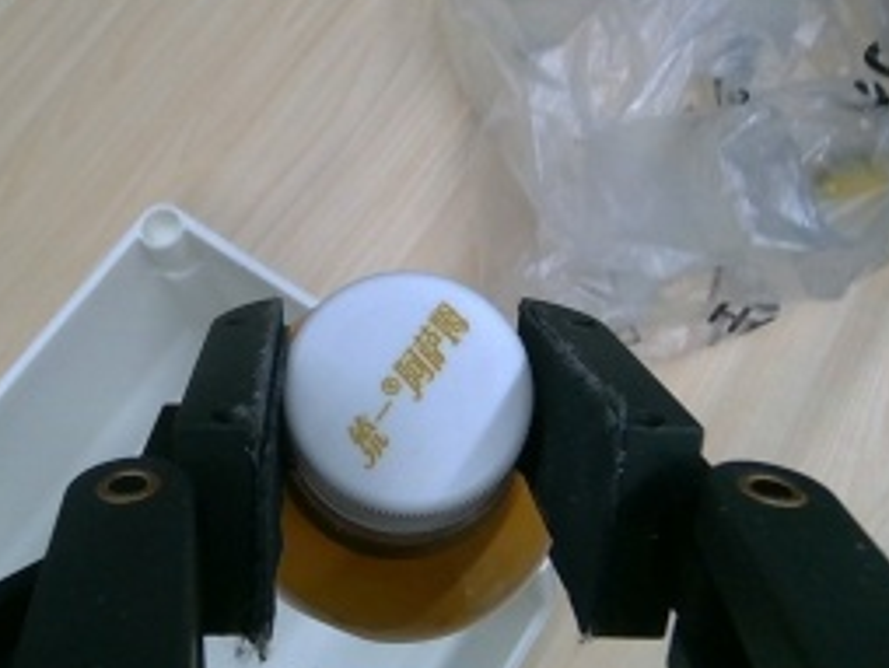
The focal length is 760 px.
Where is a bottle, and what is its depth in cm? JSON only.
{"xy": [414, 533], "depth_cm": 9.0}
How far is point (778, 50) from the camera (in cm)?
33.8
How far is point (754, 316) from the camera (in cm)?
34.1
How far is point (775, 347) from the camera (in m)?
0.338
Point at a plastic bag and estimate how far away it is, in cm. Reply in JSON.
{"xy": [750, 75], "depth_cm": 33.6}
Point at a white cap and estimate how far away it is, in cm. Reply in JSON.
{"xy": [404, 375], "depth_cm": 8.9}
